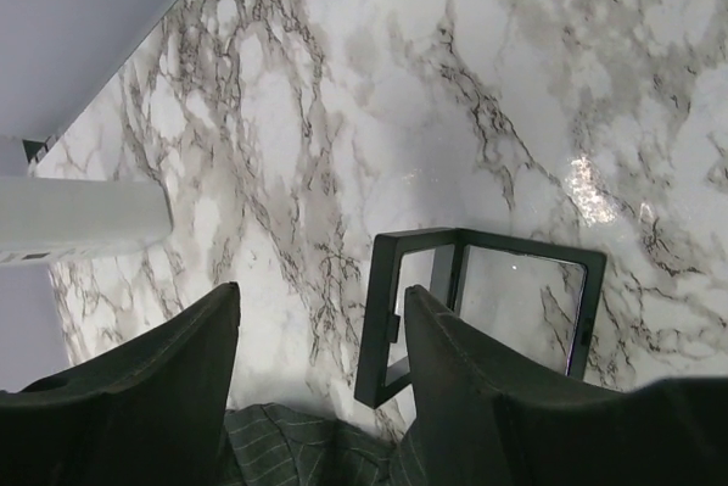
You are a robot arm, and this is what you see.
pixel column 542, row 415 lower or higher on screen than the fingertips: Lower.
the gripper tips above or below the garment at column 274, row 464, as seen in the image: Above.
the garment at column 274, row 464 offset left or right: 0.038 m left.
